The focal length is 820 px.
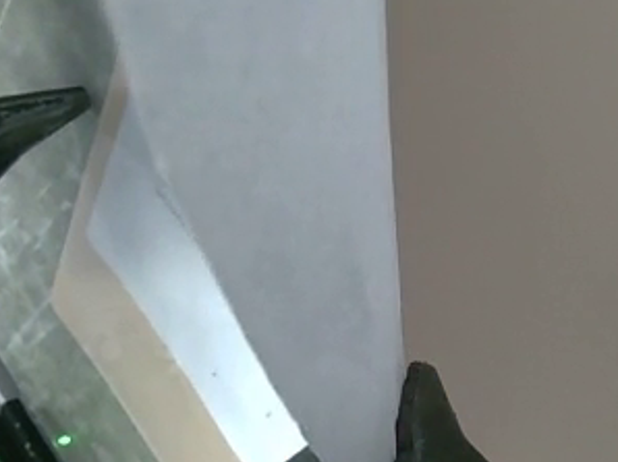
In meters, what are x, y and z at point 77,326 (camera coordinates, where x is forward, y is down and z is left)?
(0.331, 0.037, 0.088)

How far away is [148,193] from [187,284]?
0.034 meters

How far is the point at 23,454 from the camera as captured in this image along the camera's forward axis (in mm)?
382

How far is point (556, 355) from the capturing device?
0.168 metres

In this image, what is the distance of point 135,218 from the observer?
28.7cm

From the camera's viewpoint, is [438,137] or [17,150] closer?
[438,137]

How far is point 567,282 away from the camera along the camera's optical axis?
0.537ft

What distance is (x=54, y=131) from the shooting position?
0.293 metres

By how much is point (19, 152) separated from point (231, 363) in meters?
0.100

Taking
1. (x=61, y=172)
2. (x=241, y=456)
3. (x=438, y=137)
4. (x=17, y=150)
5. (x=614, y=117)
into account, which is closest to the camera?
(x=614, y=117)

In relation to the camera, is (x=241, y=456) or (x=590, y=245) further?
(x=241, y=456)

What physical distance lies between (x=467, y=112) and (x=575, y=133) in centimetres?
2.7

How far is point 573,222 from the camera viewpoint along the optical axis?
16.1 centimetres

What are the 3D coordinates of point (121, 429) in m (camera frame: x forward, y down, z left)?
(0.318, 0.076, 0.070)

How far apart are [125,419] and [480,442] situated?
16.9cm

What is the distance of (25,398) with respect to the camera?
0.380 m

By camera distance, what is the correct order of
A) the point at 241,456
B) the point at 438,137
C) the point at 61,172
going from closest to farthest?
the point at 438,137, the point at 241,456, the point at 61,172

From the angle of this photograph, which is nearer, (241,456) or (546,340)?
(546,340)

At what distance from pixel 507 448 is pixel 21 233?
0.801ft

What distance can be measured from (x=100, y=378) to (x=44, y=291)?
0.159 feet

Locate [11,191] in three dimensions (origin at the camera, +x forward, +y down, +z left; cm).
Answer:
(35.8, -1.6, 12.1)

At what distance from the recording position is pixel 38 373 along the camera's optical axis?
366 mm

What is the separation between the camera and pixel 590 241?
0.521 ft
